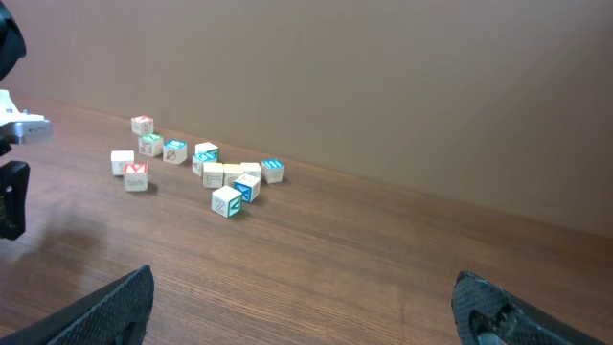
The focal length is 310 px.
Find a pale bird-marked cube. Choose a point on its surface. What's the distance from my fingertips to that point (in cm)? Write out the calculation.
Where the fingertips would meet: at (302, 285), depth ≈ 9.5 cm
Pale bird-marked cube: at (226, 200), depth ≈ 42.0 cm
Ahead = object depth - fingertip depth = 42.0 - 9.5 = 32.5 cm
Right of the fingertips ≈ -10.4 cm
Down from the fingertips ≈ 0.5 cm
Total distance = √(ahead² + right² + down²) = √(32.5² + (-10.4)² + 0.5²) = 34.1 cm
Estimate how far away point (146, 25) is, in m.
0.61
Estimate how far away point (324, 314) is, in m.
0.32
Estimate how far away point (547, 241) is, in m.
0.53
